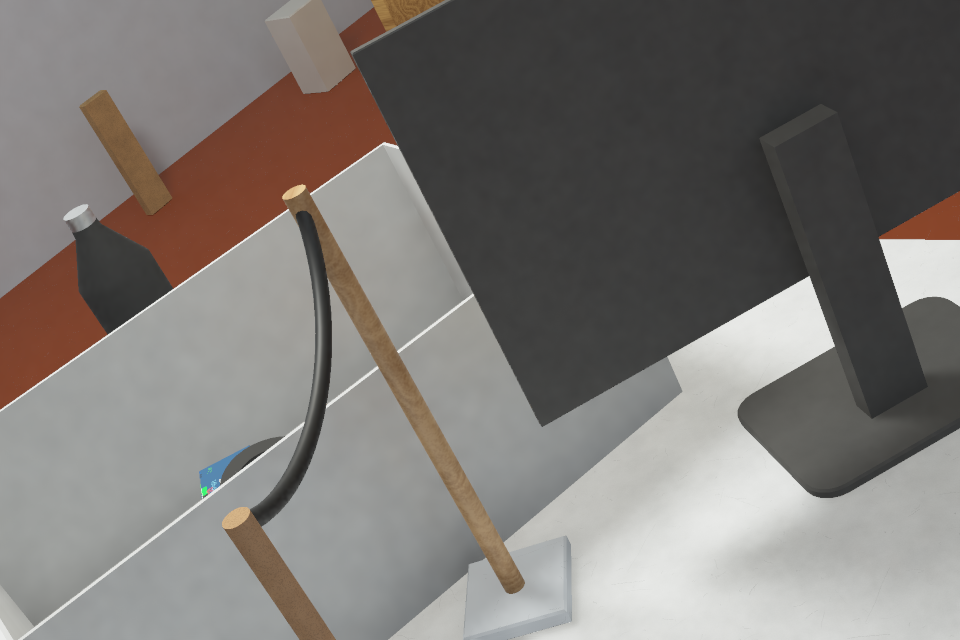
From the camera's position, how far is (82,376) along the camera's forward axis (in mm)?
1447

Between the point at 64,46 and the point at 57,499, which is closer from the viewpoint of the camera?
the point at 57,499

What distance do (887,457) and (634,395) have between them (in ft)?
0.843

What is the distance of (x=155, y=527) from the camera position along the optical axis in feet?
5.017

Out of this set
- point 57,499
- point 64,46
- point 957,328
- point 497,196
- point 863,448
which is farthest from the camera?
point 64,46

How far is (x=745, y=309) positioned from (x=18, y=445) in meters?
0.747

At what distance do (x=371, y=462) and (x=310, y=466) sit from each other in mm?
56

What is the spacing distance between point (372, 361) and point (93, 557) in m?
0.371

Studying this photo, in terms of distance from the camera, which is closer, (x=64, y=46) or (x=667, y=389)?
(x=667, y=389)

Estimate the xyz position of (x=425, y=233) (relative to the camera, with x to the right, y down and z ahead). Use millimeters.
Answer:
(-62, -99, 1622)

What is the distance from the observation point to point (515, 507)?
1.274m

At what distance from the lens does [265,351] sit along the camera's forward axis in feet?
5.085

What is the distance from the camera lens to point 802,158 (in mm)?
1071

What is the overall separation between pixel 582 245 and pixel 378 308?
1.872 feet

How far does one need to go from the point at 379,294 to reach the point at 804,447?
1.909ft

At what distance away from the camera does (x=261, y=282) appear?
5.014 feet

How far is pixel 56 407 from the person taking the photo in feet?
4.725

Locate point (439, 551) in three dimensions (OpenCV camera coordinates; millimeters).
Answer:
(-35, 202, 1241)

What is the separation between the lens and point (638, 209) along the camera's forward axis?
1.079 metres

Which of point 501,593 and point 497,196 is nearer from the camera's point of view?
point 497,196

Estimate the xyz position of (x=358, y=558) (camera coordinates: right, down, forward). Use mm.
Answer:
(-102, 201, 1198)

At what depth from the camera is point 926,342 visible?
1.241m

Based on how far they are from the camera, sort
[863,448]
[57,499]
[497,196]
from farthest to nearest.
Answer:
[57,499] → [863,448] → [497,196]
